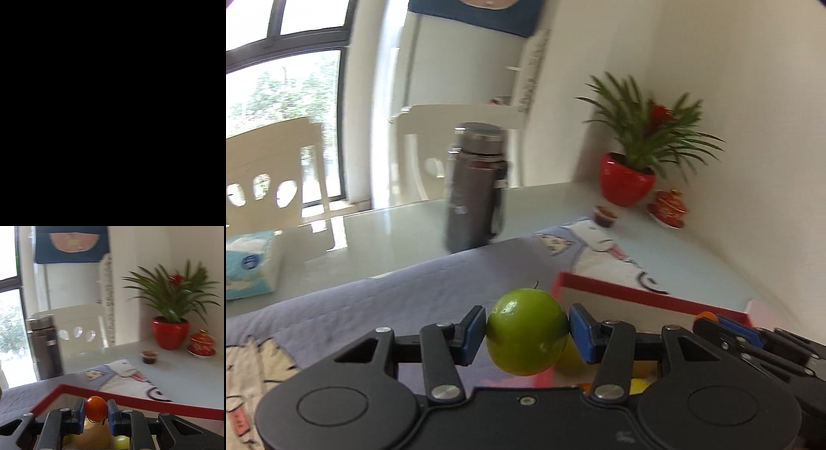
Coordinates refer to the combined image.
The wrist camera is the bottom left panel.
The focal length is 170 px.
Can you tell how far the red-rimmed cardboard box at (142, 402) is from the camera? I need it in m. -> roughly 0.247 m
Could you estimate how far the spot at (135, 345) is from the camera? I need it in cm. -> roughly 70.5 cm
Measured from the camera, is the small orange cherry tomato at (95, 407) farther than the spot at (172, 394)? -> no
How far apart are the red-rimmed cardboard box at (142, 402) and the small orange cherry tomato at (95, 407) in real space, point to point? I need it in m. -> roughly 0.153 m
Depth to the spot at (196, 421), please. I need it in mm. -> roughly 220 mm
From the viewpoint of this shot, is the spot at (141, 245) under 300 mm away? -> no
